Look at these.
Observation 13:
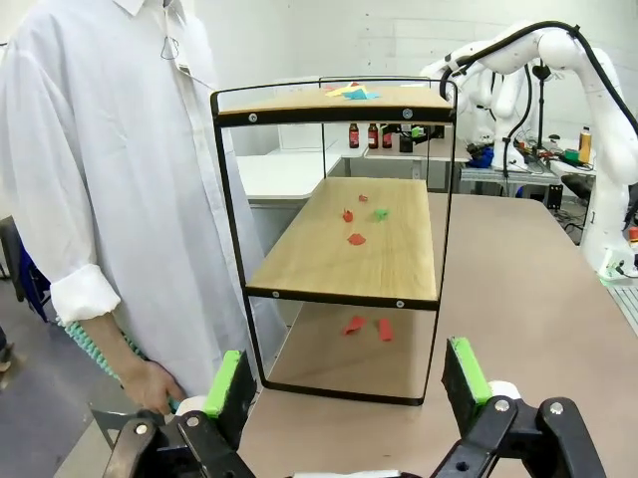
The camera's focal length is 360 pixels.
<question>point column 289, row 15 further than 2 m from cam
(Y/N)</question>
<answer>Y</answer>
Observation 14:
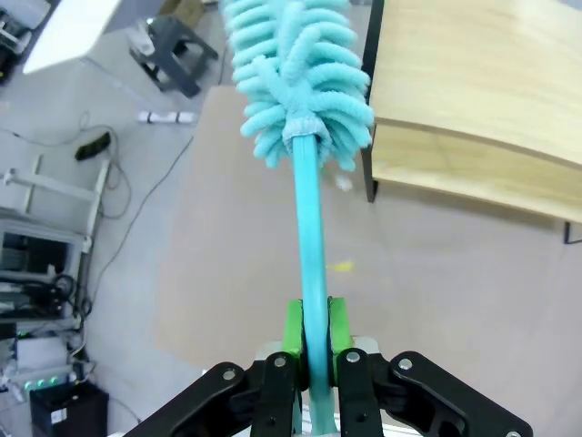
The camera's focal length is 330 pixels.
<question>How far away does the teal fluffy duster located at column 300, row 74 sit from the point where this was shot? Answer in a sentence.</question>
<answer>I'd estimate 0.119 m.</answer>
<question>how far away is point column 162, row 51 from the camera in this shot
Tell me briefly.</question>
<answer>Estimated at 1.439 m.</answer>
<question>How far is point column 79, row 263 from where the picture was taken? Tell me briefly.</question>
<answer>1.776 m from the camera.</answer>
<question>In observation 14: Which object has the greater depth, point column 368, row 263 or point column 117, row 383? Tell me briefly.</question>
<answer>Point column 117, row 383, I'd say.</answer>
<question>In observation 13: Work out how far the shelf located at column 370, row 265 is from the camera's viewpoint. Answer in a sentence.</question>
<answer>It's roughly 0.401 m from the lens.</answer>
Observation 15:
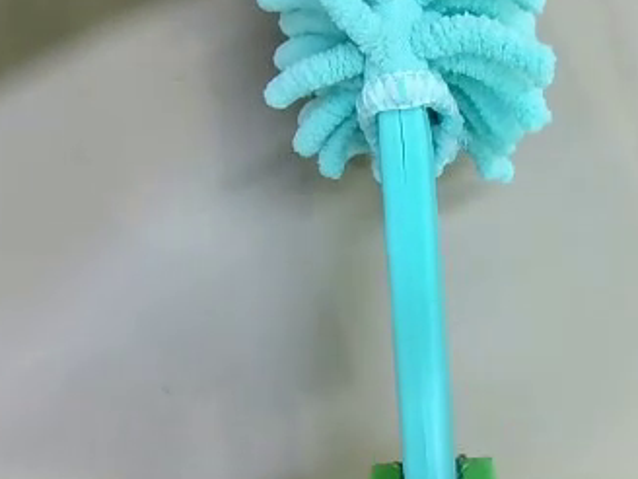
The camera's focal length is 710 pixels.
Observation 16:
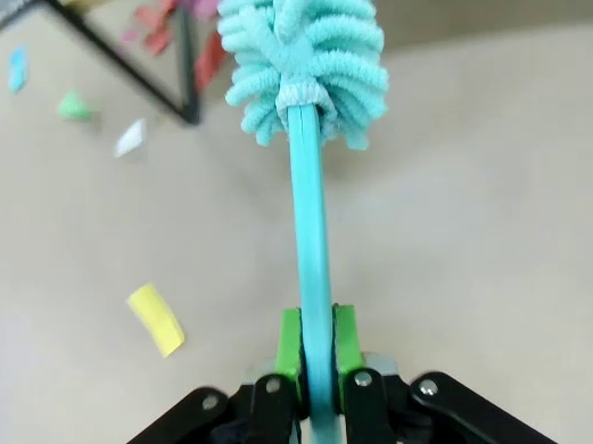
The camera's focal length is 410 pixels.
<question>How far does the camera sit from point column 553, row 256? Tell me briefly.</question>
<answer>Depth: 0.243 m.</answer>
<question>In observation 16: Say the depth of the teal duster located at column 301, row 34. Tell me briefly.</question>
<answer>0.121 m.</answer>
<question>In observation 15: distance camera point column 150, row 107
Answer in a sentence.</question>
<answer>The camera is 0.218 m from point column 150, row 107.</answer>
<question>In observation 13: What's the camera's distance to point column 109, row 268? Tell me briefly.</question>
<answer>0.467 m or so.</answer>
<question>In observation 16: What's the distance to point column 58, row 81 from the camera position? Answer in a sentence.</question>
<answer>Its depth is about 0.327 m.</answer>
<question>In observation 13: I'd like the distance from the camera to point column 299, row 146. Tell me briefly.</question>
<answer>Roughly 2.153 m from the viewpoint.</answer>
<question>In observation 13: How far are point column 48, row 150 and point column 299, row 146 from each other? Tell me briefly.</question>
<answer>Looks like 1.875 m.</answer>
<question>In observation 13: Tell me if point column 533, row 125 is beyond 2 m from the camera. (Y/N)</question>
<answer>Y</answer>
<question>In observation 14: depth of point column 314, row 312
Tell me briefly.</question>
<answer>About 0.122 m.</answer>
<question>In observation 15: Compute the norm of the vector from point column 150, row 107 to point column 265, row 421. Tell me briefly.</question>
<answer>About 0.103 m apart.</answer>
